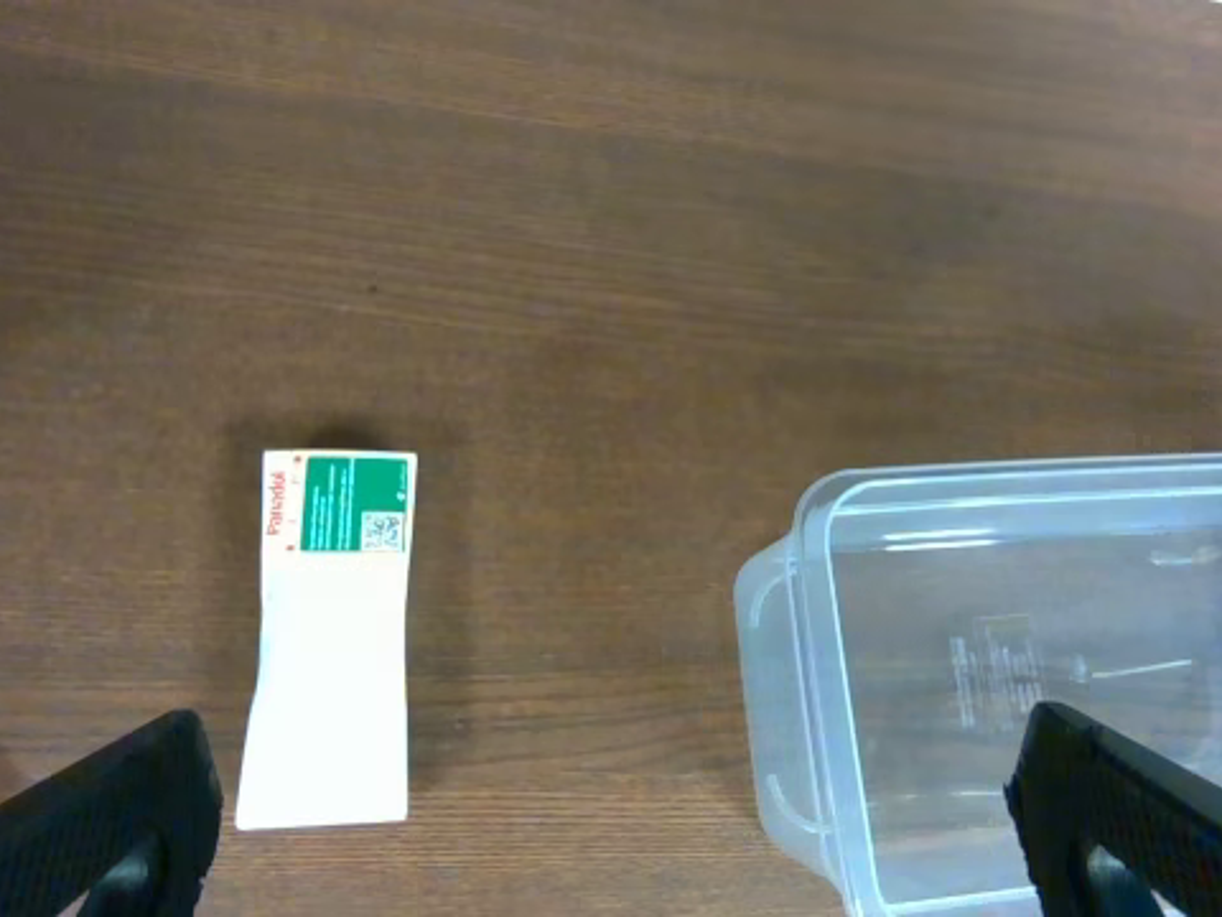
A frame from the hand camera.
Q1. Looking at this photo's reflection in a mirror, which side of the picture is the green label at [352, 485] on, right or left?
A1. right

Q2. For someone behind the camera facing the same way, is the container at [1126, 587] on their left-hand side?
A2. no

